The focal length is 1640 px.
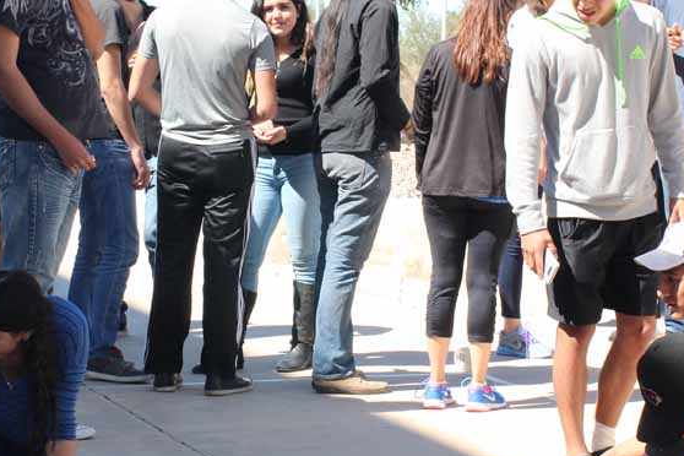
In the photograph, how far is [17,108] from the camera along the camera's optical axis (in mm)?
6106

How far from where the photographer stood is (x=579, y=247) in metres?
5.70

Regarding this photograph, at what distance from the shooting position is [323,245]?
26.2 ft

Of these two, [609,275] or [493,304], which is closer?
[609,275]

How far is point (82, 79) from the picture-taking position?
6340 mm

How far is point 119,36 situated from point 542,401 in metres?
2.50

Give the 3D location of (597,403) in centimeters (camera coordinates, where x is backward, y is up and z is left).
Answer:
(-585, -63, -91)

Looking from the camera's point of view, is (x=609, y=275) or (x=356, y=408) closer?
(x=609, y=275)

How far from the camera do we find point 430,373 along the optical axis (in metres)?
7.09

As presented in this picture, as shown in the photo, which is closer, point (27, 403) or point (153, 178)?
point (27, 403)

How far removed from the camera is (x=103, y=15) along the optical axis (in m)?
7.42

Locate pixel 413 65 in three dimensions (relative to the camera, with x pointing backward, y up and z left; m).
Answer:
(-44.25, 4.36, -1.93)

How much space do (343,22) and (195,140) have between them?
36.1 inches

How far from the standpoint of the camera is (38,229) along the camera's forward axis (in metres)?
6.16

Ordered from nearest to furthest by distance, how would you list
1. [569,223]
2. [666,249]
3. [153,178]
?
[666,249] → [569,223] → [153,178]

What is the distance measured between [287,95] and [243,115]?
87cm

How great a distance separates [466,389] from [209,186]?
1497 mm

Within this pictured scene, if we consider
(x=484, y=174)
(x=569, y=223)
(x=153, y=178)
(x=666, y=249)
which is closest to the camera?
(x=666, y=249)

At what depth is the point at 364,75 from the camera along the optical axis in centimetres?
715

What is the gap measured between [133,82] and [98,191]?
510 mm

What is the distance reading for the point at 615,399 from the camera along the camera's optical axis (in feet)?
19.2

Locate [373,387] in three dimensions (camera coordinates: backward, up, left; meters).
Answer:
(-7.22, -0.70, -0.14)

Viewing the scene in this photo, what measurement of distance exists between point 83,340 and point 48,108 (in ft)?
5.42
